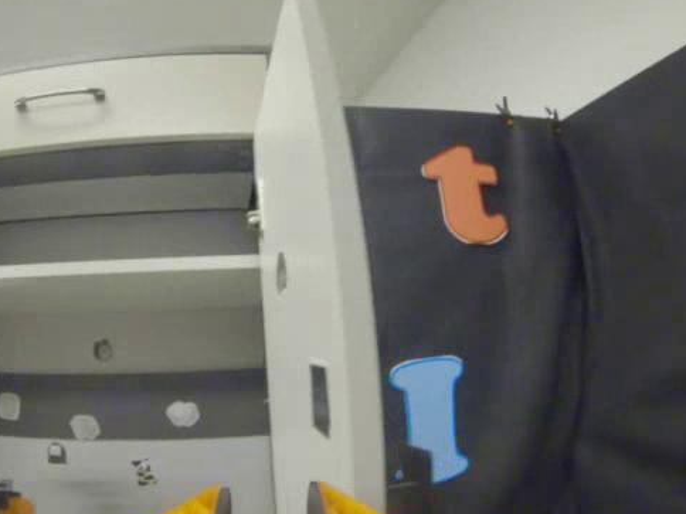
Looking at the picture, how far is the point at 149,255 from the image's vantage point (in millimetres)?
701

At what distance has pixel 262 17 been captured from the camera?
1.853 meters

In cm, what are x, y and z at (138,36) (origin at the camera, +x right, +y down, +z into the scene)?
(-89.9, -122.1, 176.0)

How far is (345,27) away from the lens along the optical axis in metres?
2.078

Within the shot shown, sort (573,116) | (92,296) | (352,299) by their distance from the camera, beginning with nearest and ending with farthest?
(352,299), (92,296), (573,116)

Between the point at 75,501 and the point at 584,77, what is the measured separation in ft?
5.509

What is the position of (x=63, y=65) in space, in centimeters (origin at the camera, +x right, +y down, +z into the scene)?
(-35.8, -30.8, 47.9)

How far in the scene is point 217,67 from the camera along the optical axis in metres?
0.532

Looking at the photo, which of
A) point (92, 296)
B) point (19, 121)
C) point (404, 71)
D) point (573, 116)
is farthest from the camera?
point (404, 71)

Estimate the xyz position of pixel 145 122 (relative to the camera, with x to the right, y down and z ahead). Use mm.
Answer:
(-224, -185, 477)

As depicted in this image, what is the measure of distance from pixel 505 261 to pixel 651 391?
0.470 meters

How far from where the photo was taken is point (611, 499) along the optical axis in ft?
2.494

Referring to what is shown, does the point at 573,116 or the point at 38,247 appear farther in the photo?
the point at 573,116

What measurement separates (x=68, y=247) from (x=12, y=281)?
27.4 cm

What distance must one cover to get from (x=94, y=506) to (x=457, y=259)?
0.870 m

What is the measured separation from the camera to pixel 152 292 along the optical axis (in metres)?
0.543

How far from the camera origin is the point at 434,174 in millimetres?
1024

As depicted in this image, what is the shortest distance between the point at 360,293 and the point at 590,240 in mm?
1009

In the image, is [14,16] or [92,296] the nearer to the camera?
[92,296]

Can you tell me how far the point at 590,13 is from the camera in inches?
42.63

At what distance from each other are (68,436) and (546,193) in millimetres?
1169

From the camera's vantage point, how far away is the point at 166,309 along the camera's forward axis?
0.665 m

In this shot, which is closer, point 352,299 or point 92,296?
point 352,299
